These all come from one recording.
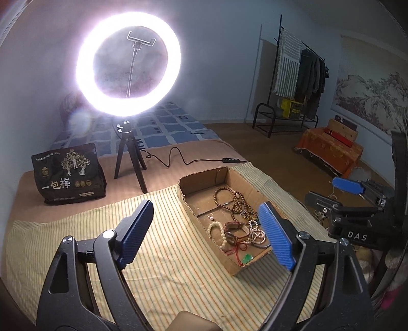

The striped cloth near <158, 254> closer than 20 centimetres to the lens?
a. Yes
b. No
b. No
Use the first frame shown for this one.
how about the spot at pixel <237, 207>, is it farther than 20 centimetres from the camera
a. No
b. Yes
b. Yes
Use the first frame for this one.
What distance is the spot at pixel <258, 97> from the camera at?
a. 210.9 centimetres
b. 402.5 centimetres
a. 210.9 centimetres
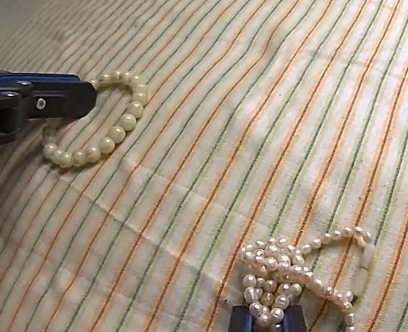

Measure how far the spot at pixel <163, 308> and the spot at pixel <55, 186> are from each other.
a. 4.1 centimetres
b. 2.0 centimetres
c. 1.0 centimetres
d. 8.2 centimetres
d. 8.2 centimetres
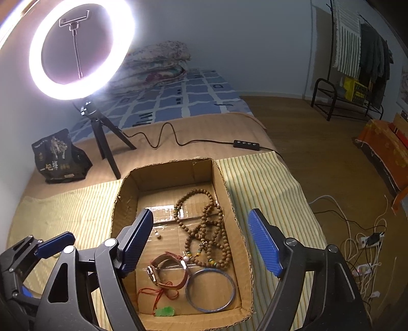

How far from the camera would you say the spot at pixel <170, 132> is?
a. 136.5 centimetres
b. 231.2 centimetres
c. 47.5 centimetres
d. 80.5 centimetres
c. 47.5 centimetres
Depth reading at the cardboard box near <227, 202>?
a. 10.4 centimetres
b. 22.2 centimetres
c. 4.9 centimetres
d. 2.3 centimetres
b. 22.2 centimetres
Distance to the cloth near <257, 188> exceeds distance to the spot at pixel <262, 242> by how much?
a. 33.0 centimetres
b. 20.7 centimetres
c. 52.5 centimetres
b. 20.7 centimetres
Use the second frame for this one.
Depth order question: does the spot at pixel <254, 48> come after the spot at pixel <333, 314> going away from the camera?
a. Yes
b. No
a. Yes
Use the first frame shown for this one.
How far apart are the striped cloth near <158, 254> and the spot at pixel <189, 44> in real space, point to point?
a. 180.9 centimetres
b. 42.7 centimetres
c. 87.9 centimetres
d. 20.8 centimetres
a. 180.9 centimetres
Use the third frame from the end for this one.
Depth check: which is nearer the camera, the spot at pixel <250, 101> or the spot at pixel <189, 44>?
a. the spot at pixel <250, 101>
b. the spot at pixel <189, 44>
b. the spot at pixel <189, 44>
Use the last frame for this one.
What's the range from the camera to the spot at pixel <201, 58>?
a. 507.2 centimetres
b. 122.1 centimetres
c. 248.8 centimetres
b. 122.1 centimetres
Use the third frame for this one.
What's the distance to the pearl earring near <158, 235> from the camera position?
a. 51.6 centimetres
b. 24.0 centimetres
b. 24.0 centimetres
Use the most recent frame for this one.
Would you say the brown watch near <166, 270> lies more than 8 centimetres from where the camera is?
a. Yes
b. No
a. Yes
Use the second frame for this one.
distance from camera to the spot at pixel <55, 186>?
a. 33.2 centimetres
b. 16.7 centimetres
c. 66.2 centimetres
b. 16.7 centimetres
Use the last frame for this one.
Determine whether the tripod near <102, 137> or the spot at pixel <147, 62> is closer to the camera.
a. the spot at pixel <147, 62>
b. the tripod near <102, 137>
b. the tripod near <102, 137>
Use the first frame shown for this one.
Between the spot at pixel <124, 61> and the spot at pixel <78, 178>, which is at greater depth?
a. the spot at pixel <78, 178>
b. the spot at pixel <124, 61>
a. the spot at pixel <78, 178>
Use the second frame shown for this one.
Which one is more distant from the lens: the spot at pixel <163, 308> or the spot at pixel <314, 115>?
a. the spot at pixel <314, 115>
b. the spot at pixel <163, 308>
a. the spot at pixel <314, 115>
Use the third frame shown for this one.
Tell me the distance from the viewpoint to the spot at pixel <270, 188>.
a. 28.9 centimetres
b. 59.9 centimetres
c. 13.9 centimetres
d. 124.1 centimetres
a. 28.9 centimetres
